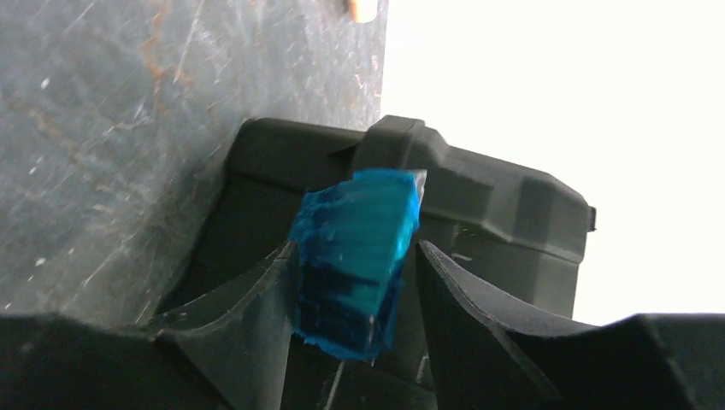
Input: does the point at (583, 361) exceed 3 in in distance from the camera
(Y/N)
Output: N.
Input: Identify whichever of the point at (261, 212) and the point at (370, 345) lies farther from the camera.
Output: The point at (261, 212).
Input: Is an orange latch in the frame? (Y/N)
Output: N.
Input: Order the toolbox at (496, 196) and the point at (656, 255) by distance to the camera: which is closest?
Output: The toolbox at (496, 196).
